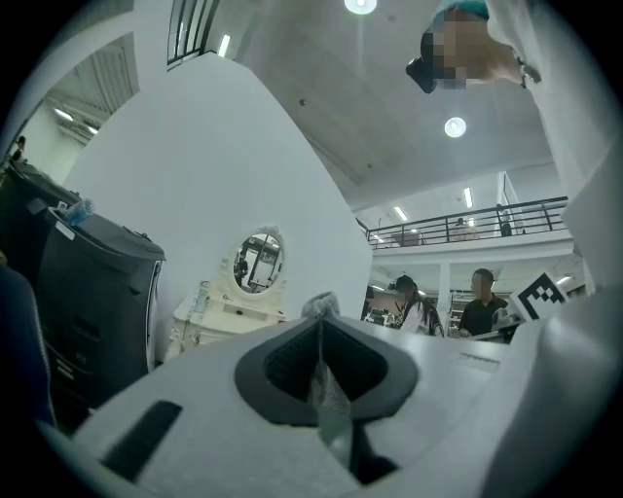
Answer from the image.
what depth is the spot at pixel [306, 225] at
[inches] 64.8 in
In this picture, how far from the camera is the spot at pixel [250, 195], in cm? 127.6 cm
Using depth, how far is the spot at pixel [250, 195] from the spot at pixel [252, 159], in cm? 42.1 cm
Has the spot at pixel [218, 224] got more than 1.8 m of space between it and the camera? nope
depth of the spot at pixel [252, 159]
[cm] 130.4 cm
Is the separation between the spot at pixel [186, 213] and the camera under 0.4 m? nope
